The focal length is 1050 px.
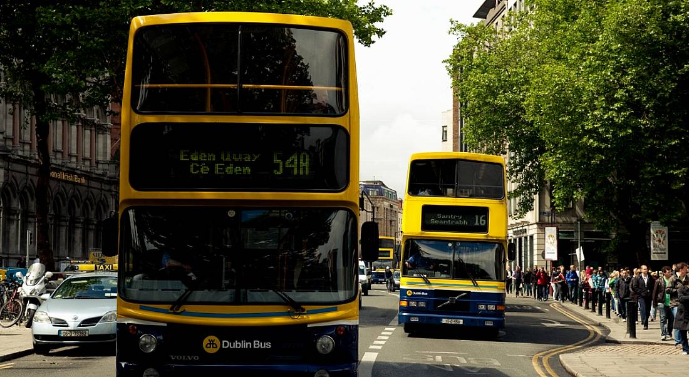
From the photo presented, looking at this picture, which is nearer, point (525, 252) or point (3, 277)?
point (3, 277)

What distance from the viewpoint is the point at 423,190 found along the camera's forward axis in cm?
2275

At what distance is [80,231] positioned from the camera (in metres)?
66.6

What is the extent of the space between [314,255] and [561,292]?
40292 mm

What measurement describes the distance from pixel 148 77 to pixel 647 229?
4165 centimetres

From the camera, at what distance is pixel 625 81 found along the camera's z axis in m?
36.3

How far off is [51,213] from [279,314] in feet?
178

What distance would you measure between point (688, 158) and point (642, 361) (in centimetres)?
1923

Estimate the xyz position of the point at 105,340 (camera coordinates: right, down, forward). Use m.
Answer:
(-4.04, 2.58, 17.81)

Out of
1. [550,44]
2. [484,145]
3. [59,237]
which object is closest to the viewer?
[550,44]

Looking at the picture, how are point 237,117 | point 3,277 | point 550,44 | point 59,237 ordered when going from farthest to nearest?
point 59,237, point 550,44, point 3,277, point 237,117

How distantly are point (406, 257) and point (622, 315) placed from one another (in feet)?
39.8

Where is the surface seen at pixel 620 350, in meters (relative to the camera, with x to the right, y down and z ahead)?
(5.47, 3.21, 20.88)

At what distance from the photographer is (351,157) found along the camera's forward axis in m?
10.1

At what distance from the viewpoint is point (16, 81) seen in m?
28.7

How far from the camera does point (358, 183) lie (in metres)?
10.3

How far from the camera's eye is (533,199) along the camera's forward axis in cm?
5347

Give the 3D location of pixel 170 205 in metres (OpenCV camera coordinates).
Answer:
(-1.63, 0.16, 9.88)

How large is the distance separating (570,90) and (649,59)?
331 cm

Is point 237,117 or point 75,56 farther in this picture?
point 75,56

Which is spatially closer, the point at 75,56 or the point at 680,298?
the point at 680,298

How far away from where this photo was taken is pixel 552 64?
4275 cm

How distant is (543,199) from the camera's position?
69.6 meters
